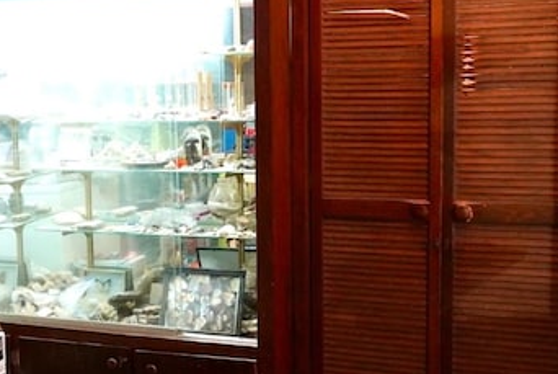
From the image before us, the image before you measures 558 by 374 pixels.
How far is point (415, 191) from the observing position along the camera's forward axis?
2.75 metres

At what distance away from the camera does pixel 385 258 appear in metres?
2.80

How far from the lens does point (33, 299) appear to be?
2974 millimetres

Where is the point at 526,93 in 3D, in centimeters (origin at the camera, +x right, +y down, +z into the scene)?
(86, -33, 265)

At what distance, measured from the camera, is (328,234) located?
2.83 meters

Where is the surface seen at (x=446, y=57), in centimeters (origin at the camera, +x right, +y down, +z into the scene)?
(59, -46, 266)

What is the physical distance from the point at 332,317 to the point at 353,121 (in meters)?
0.76

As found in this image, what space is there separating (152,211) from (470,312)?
127 cm

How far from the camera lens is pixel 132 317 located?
9.36 ft

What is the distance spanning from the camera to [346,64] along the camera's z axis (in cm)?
273

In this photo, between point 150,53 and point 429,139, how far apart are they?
1099 mm

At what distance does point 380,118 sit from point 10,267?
169 centimetres

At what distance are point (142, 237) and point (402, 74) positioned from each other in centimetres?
119

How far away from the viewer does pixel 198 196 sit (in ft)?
9.43

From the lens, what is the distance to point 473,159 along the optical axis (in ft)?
8.89

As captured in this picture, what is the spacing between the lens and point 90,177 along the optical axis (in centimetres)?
298

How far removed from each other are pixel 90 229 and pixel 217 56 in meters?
0.88

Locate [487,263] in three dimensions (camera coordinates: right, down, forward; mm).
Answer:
(746, 275, 2750)
